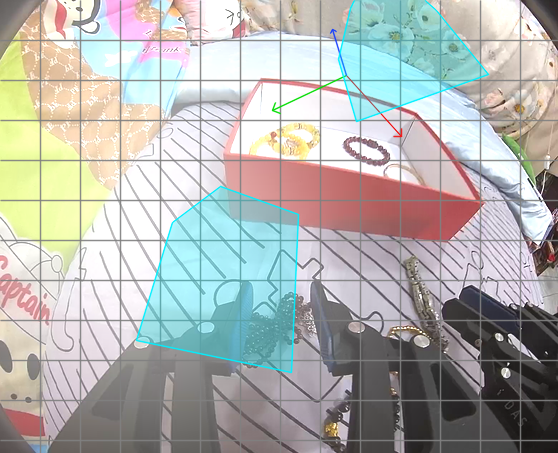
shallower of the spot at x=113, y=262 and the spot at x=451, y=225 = the spot at x=113, y=262
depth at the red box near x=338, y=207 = 0.16 metres
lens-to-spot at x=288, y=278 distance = 0.15 metres
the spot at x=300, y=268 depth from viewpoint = 0.16 metres
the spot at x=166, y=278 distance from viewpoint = 0.14 metres
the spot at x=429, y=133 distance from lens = 0.22 metres
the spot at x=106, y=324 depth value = 0.11 metres
